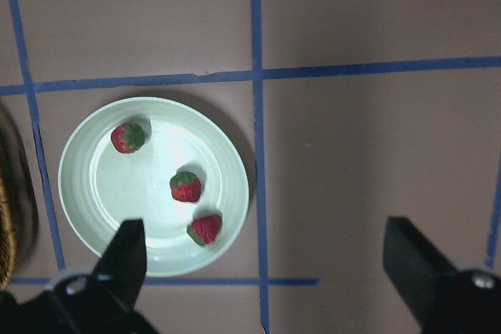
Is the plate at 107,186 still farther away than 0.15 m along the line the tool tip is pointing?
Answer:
yep
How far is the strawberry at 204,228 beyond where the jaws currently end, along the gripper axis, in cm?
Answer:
Looks like 22.6 cm.
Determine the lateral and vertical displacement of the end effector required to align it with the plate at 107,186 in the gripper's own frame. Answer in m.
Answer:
The alignment correction needed for the plate at 107,186 in the gripper's own frame is 0.154 m to the left and 0.073 m down.
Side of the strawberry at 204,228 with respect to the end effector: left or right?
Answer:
Left.
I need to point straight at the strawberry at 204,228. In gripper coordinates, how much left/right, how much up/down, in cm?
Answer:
You'd move 4.7 cm to the left and 10.7 cm down.
